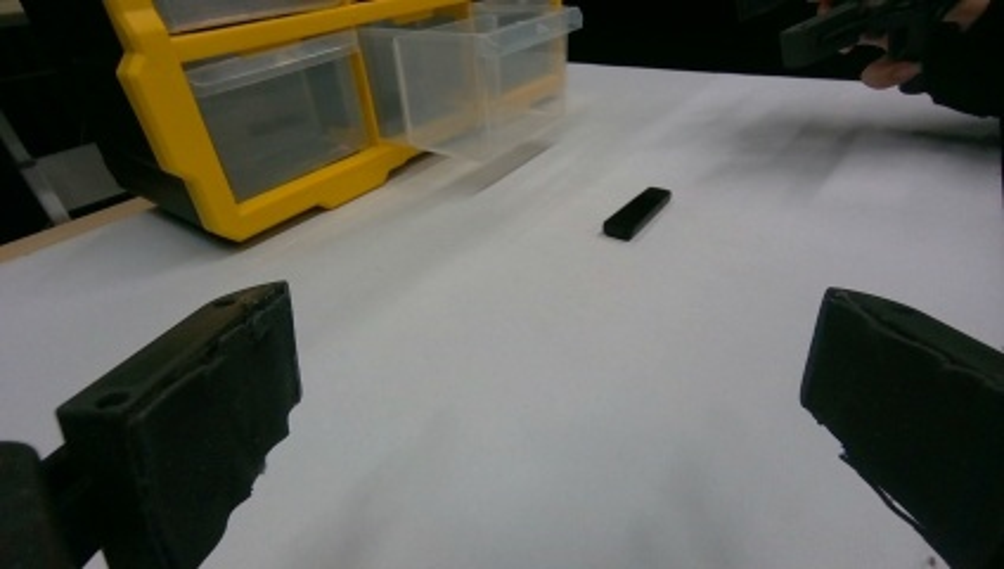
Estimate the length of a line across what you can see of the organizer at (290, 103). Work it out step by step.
Physical span ~ 27.5 cm
Edge pixels: (138, 120), (555, 120)
Span in the image = 555 - 138 = 417 px
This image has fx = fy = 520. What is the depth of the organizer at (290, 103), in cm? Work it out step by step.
Depth = focal length * physical span / span in the image = 520 * 27.5 / 417 = 34.3 cm
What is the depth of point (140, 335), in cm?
25.4
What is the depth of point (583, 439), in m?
0.18
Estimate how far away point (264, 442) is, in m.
0.08
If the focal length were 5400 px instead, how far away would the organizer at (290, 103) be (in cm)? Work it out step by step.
Depth = focal length * physical span / span in the image = 5400 * 27.5 / 417 = 356.1 cm
